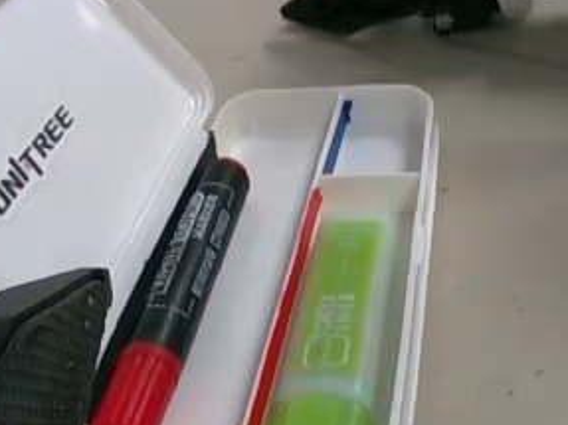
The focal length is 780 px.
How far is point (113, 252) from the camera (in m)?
0.246
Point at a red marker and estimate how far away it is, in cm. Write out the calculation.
Position in the image: (173, 311)
Edge pixels: (145, 302), (196, 323)
Span in the image = sqrt((196 - 145)**2 + (323 - 302)**2) = 55 px
Real span ~ 1.6 cm
Distance from the camera = focal length * real span / span in the image = 780 * 1.6 / 55 = 22.7 cm
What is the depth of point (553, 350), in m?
0.225
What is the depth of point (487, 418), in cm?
21.1
